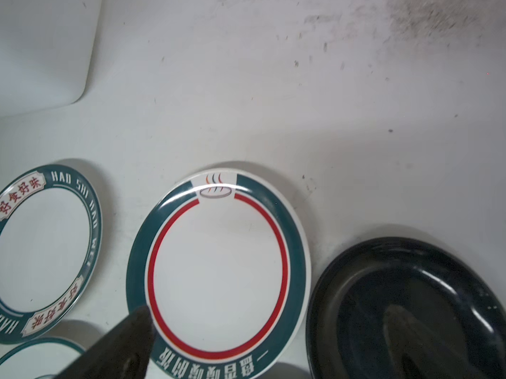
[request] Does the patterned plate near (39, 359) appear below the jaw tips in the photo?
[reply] Yes.
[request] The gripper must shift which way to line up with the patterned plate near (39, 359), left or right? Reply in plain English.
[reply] To line up with the patterned plate near (39, 359), the gripper must shift left.
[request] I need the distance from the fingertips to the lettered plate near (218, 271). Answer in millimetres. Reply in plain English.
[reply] The separation between the fingertips and the lettered plate near (218, 271) measures 158 mm.
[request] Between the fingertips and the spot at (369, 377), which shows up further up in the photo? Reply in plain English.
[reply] The fingertips are further up in the photo.
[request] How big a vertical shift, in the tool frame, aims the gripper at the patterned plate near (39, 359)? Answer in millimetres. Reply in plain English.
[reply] In the wrist camera image, the vertical offset of the patterned plate near (39, 359) from the gripper's pointing line is 165 mm down.
